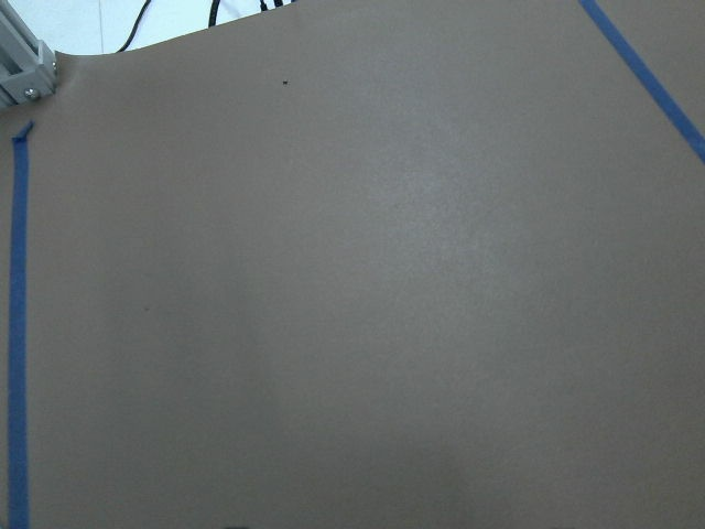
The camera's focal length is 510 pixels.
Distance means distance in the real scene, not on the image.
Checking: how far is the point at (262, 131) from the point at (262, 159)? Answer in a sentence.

In the real scene, the point at (262, 131) and the point at (262, 159) are separated by 2.3 centimetres, point to point.

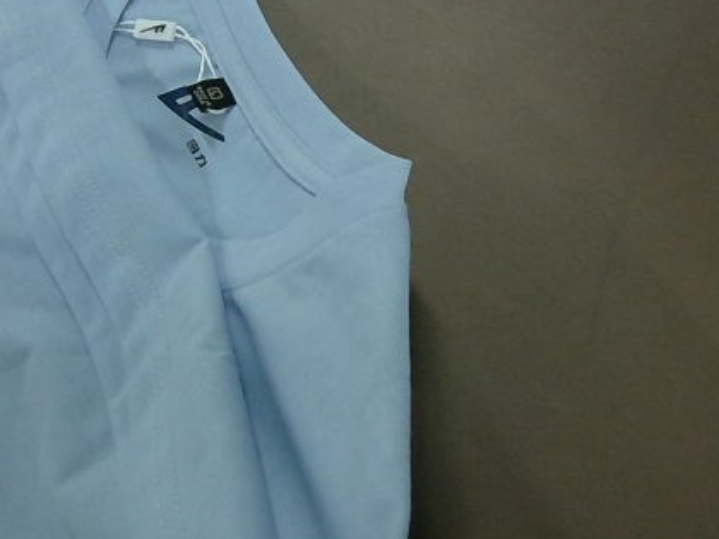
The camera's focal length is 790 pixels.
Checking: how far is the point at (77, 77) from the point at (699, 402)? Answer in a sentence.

In the real scene, the point at (77, 77) and the point at (699, 402) are separated by 24.3 centimetres, point to point.

